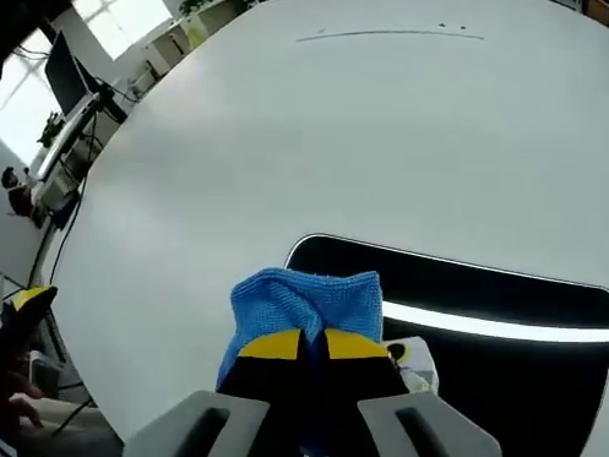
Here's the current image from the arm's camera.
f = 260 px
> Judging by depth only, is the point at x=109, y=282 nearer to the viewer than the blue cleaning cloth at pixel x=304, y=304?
no
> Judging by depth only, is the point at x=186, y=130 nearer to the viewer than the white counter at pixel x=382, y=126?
no
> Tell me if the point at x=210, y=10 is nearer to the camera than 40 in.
no
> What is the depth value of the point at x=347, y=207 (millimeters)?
It's 174 mm away.
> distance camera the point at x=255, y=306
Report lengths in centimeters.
Roughly 11.9 cm from the viewpoint.
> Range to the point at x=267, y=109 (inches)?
About 10.5 in from the camera.
